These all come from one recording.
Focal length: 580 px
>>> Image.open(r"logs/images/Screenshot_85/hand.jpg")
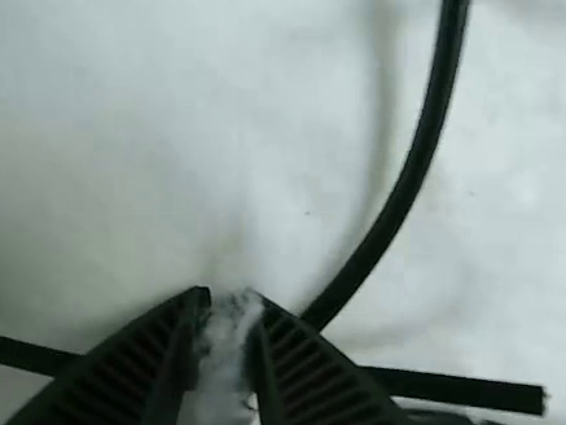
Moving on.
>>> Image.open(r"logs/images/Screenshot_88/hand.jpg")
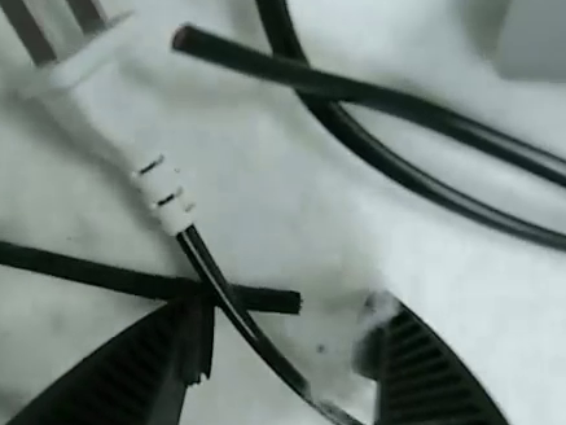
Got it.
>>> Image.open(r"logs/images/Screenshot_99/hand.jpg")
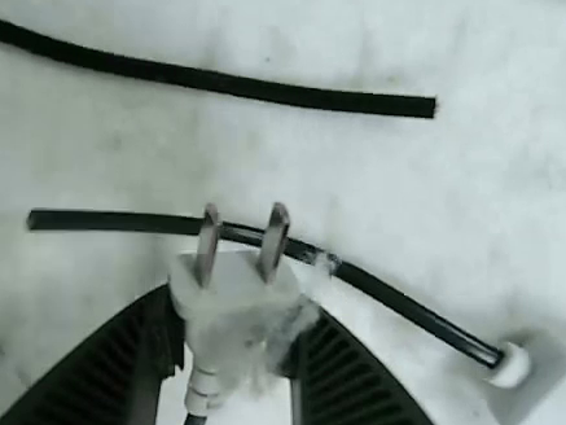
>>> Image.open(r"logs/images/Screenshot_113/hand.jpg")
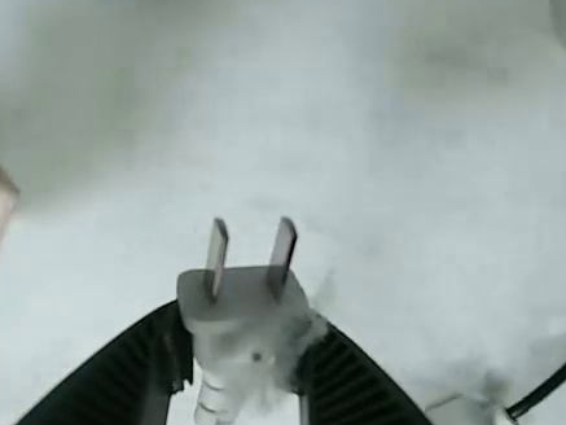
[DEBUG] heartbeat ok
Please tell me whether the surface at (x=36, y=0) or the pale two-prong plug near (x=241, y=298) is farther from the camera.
the surface at (x=36, y=0)

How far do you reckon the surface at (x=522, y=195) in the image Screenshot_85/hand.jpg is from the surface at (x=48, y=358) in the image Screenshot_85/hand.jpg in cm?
The distance is about 9.8 cm.

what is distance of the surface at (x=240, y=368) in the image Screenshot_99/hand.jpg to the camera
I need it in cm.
12.4 cm from the camera.

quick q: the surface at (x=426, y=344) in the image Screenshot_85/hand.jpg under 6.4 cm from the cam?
No

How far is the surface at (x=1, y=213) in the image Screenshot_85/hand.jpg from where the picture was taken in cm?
That's 10.8 cm.

